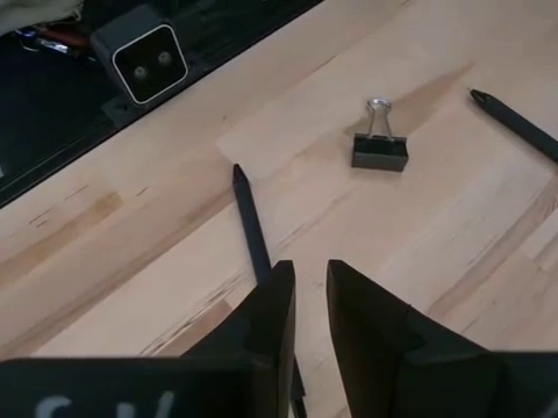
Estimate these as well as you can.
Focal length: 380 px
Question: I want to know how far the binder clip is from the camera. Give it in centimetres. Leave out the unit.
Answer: 23.2

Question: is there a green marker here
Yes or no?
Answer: No

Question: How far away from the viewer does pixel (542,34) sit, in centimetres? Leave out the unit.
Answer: 28.0

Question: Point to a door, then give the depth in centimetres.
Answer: No door visible

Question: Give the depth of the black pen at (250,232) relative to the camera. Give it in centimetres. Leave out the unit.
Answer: 21.8

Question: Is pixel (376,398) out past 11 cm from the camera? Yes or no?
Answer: No

